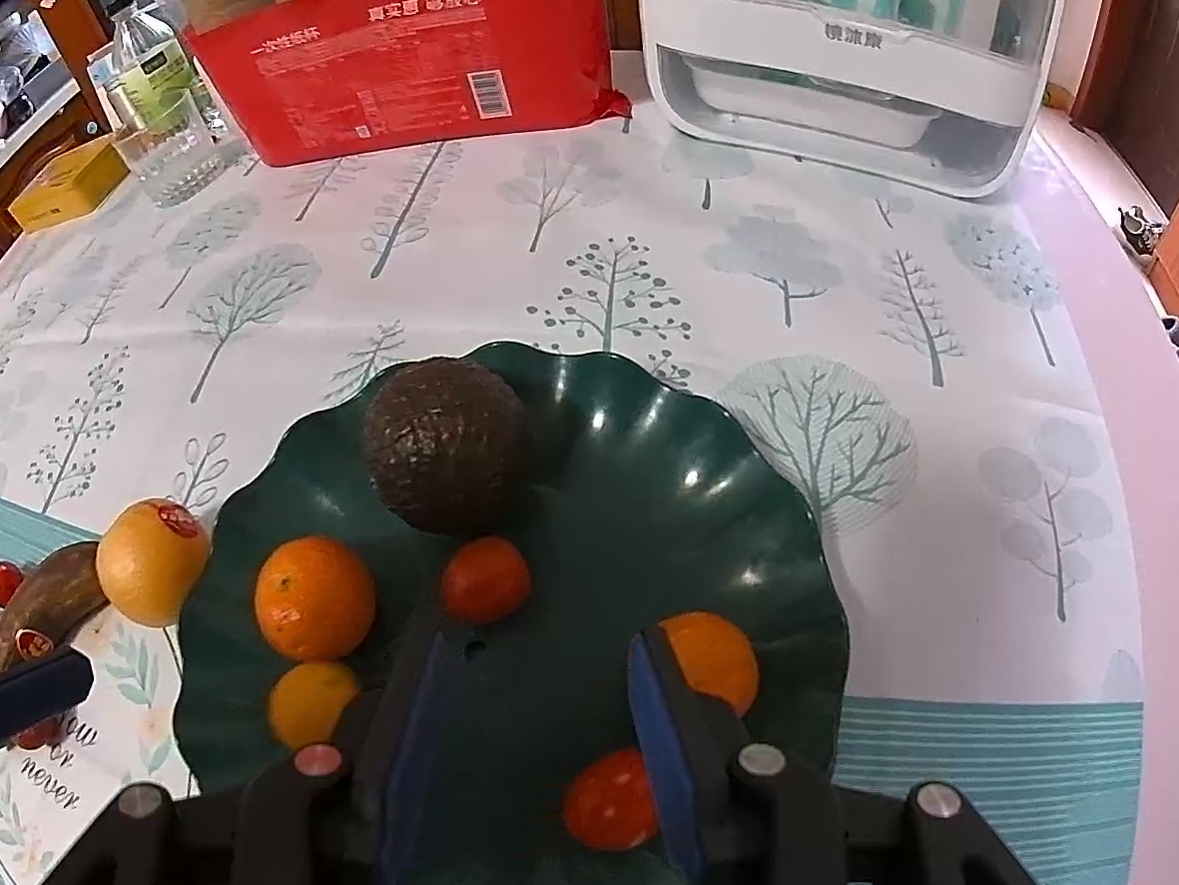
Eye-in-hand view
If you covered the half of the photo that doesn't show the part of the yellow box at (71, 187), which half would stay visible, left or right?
left

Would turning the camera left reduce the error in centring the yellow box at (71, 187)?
yes

